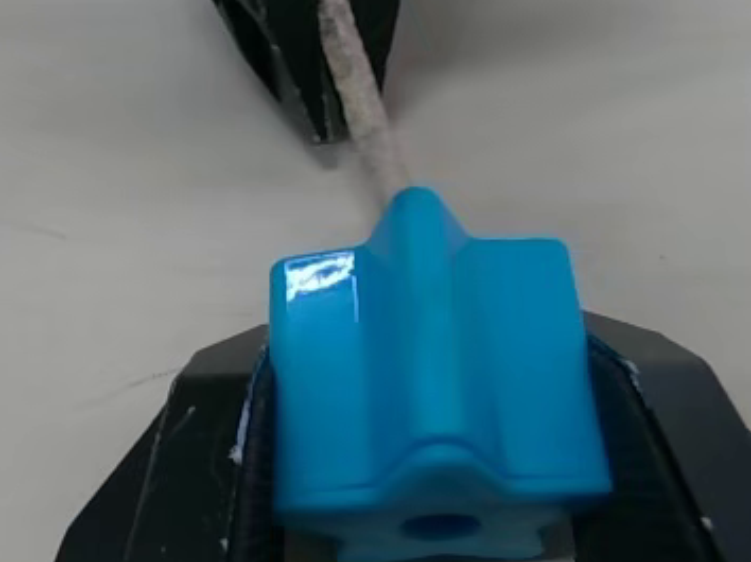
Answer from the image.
The breadth of the light-blue block is about 0.029 m.
The depth of the light-blue block is 0.072 m.
